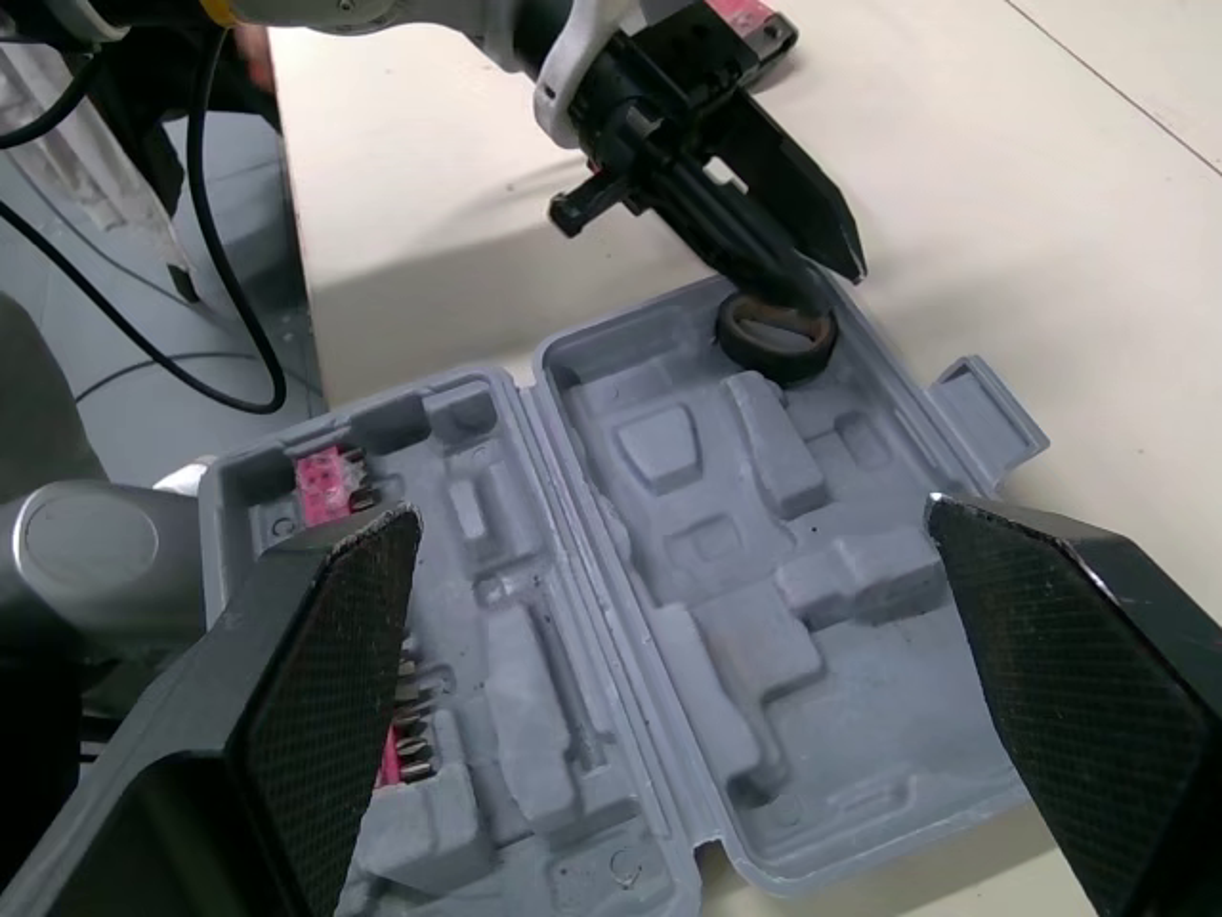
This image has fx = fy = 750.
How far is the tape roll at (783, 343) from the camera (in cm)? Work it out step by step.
Actual size ≈ 4.3 cm
Opposite edges: (716, 327), (829, 355)
Apparent size = sqrt((829 - 716)^2 + (355 - 327)^2) = 116 px
Distance = focal length * actual size / apparent size = 750 * 4.3 / 116 = 27.8 cm
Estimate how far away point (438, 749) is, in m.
0.222
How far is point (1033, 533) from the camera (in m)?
0.078
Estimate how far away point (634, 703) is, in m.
0.212
